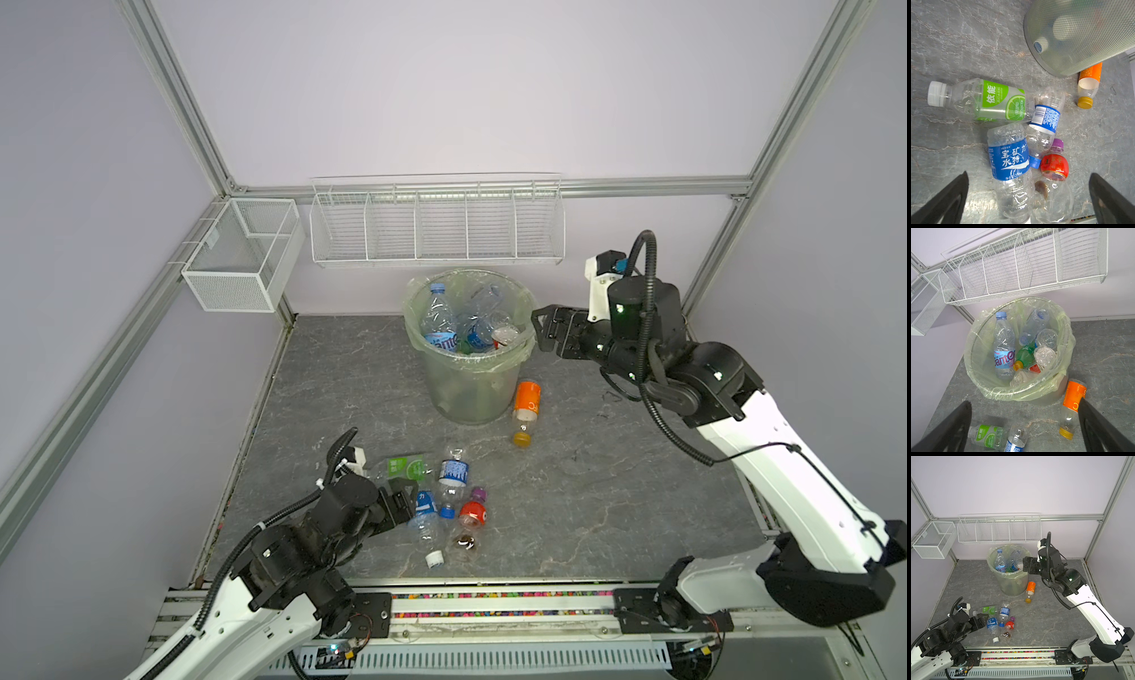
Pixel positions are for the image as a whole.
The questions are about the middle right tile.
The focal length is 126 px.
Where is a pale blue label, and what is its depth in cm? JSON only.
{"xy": [1004, 359], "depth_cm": 36.3}
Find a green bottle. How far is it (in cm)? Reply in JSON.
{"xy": [1024, 354], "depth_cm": 42.9}
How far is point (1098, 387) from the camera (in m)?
0.434
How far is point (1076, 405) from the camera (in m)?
0.382
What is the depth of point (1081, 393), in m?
0.395
